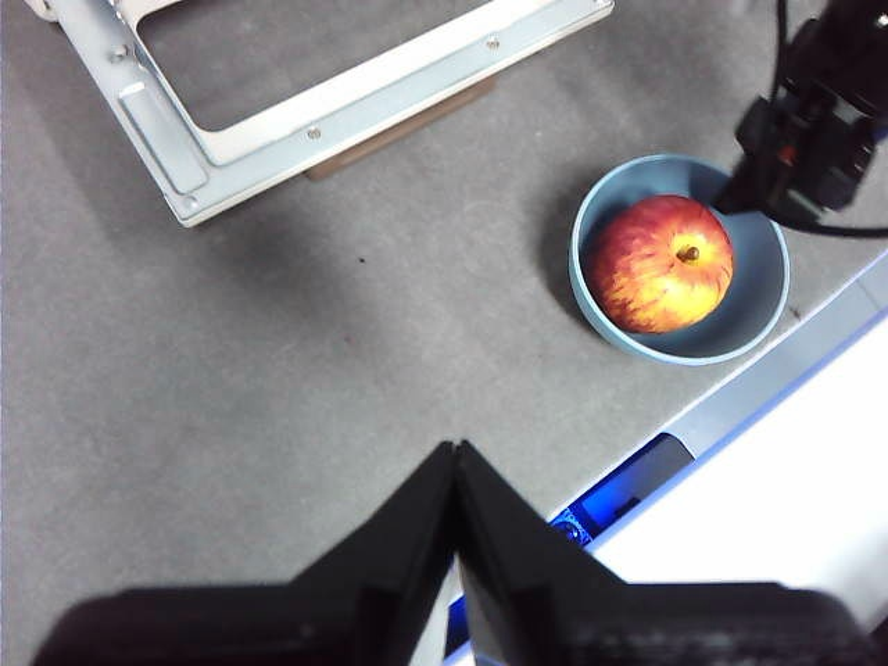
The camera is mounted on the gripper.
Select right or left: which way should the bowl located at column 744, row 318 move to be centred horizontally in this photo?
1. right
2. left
2
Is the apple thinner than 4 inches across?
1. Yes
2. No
1
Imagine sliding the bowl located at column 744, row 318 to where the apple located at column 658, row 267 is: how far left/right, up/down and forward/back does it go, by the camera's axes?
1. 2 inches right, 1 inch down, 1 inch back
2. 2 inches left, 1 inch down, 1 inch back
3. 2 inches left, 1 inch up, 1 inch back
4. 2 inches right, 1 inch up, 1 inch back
3
